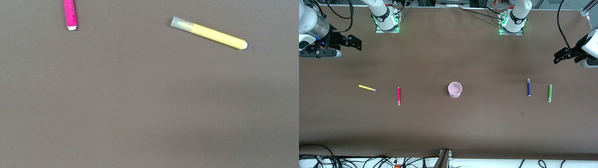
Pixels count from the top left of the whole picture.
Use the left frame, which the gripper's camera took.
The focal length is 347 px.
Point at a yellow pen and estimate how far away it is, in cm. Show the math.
Pixel: (209, 34)
Opposite edges: (171, 20), (246, 46)
Size in the image = sqrt((246 - 171)**2 + (46 - 20)**2) = 79 px
Actual size ~ 13.3 cm
Depth = focal length * actual size / size in the image = 347 * 13.3 / 79 = 58.4 cm
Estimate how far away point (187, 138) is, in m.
0.630
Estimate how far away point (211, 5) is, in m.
0.559
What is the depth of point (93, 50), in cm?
57.8
